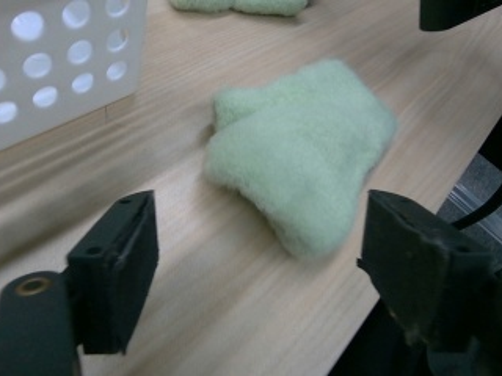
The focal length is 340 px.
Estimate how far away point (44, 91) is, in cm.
12.2
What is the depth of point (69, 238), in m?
0.12
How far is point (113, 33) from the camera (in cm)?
12.3
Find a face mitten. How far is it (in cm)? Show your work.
Location: (305, 129)
Opposite edges: (240, 90), (358, 195)
Size in the image = sqrt((358 - 240)**2 + (195 - 90)**2) = 158 px
Actual size ~ 7.4 cm
Depth = focal length * actual size / size in the image = 340 * 7.4 / 158 = 15.9 cm
